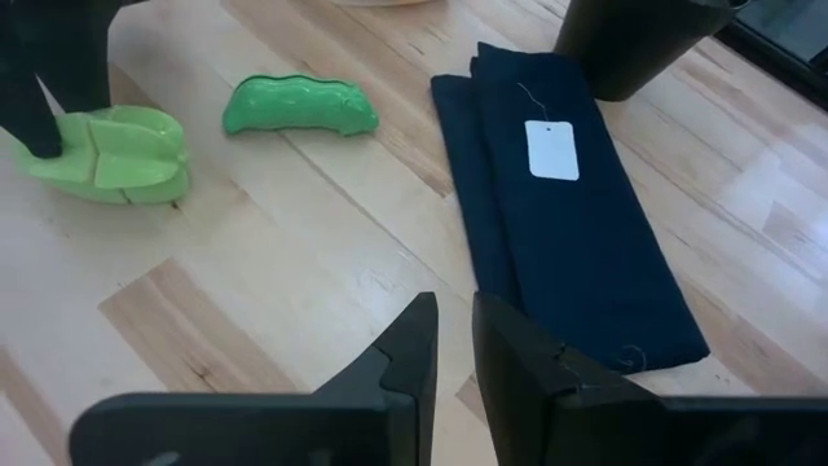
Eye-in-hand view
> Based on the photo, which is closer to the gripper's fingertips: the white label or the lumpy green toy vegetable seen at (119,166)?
lumpy green toy vegetable
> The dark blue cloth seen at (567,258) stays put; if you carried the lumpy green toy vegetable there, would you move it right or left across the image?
right
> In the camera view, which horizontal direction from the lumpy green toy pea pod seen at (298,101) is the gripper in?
right
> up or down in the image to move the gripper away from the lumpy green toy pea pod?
down
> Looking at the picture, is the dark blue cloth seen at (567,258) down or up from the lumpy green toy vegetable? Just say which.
down
